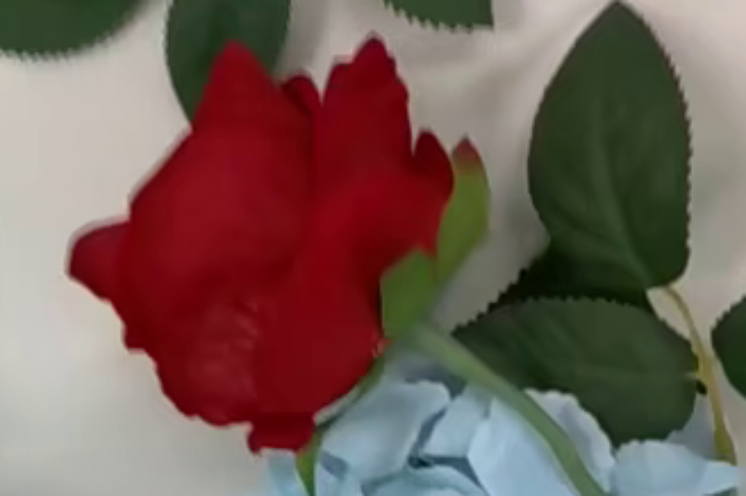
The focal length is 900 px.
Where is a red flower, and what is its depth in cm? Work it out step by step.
Position in the image: (271, 262)
Opposite edges: (178, 148), (378, 303)
Apparent span = sqrt((378 - 178)^2 + (303 - 148)^2) = 253 px
True span: about 4.8 cm
Depth = focal length * true span / apparent span = 900 * 4.8 / 253 = 17.1 cm
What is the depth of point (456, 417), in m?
0.196
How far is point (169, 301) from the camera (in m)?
0.167
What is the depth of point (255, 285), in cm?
16.6
